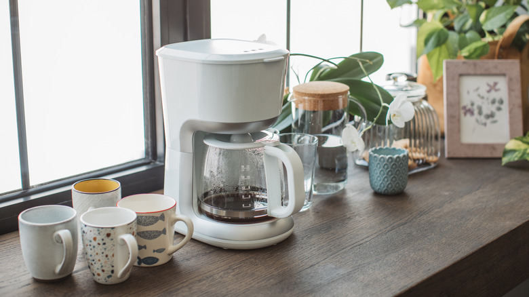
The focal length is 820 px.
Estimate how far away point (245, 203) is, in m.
1.251
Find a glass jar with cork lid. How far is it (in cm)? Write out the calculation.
Location: (325, 126)
Endpoints: (316, 81), (332, 192)
Apparent size = √((332 - 316)² + (192 - 81)²) = 112 px
True size ≈ 20.4 cm
Distance = focal length × true size / apparent size = 820 × 20.4 / 112 = 149.4 cm
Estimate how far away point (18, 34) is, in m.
1.263
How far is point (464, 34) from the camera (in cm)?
176.3
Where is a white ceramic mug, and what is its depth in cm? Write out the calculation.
Location: (109, 243)
Endpoints: (107, 207), (112, 283)
Apparent size = √((112 - 107)² + (283 - 207)²) = 76 px
True size ≈ 10.3 cm
Distance = focal length × true size / apparent size = 820 × 10.3 / 76 = 111.1 cm
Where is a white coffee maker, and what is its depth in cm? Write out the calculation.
Location: (221, 129)
Endpoints: (209, 39), (249, 247)
Apparent size = √((249 - 209)² + (247 - 39)²) = 212 px
True size ≈ 31.1 cm
Distance = focal length × true size / apparent size = 820 × 31.1 / 212 = 120.3 cm
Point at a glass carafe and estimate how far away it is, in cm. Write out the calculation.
Location: (249, 178)
Endpoints: (202, 174), (302, 182)
Apparent size = √((302 - 202)² + (182 - 174)²) = 100 px
True size ≈ 15.4 cm
Distance = focal length × true size / apparent size = 820 × 15.4 / 100 = 126.3 cm
